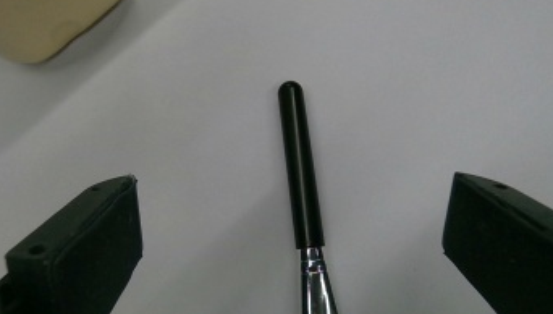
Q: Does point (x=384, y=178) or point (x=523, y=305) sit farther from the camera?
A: Point (x=384, y=178)
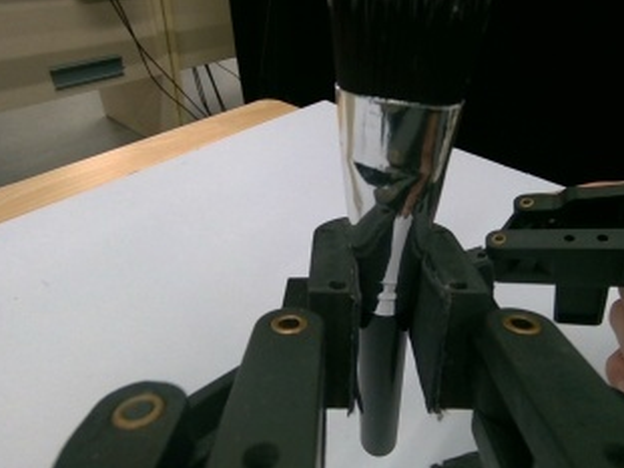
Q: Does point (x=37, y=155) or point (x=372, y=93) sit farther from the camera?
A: Point (x=37, y=155)
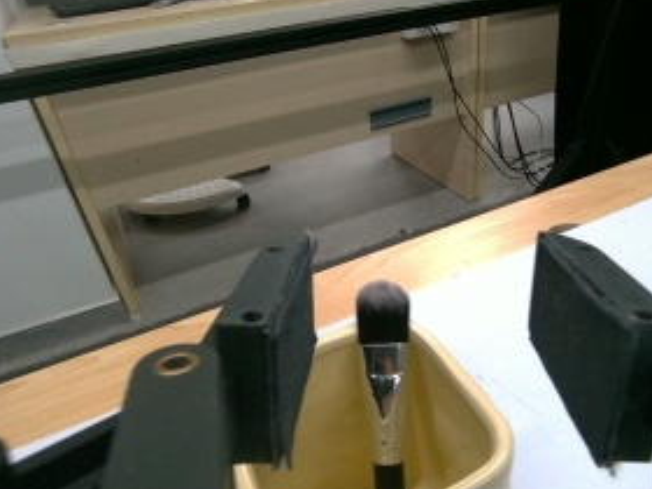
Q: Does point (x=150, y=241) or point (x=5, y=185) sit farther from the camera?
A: Point (x=150, y=241)
